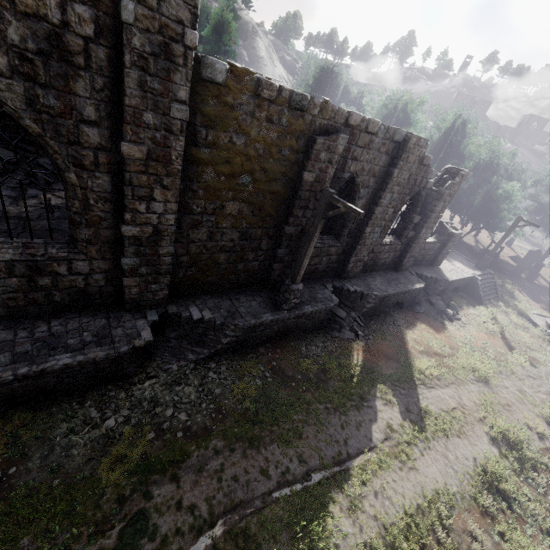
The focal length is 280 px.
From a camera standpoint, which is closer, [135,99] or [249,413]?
[135,99]

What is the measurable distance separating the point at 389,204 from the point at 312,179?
515 centimetres

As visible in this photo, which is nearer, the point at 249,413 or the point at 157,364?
the point at 249,413

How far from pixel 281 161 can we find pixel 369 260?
8.79m

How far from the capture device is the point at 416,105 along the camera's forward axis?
30938 mm

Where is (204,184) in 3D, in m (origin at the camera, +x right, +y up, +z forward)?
(-2.01, 2.57, 7.79)

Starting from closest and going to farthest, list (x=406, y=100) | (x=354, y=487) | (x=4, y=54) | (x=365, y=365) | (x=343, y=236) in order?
(x=4, y=54), (x=354, y=487), (x=365, y=365), (x=343, y=236), (x=406, y=100)

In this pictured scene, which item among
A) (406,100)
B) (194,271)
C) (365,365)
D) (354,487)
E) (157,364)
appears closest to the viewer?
(354,487)

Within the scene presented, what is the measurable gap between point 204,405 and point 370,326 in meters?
9.42

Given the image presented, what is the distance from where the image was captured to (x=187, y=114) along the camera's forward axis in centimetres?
627

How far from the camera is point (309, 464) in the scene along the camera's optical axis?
295 inches

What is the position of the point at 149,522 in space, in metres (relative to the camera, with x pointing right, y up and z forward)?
(-2.51, -4.99, 5.53)

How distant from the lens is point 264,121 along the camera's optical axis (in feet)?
25.1

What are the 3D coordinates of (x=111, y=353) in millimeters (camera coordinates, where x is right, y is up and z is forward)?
(-4214, -2024, 7078)

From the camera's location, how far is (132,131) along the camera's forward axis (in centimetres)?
592

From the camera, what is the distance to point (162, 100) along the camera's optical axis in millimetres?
5895

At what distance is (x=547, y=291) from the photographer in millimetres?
29516

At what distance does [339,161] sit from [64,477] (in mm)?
11481

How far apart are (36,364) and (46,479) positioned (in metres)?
2.36

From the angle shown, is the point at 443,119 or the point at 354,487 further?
the point at 443,119

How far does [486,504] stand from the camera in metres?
8.10

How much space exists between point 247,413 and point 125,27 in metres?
9.01

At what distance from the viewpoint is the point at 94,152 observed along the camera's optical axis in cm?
603
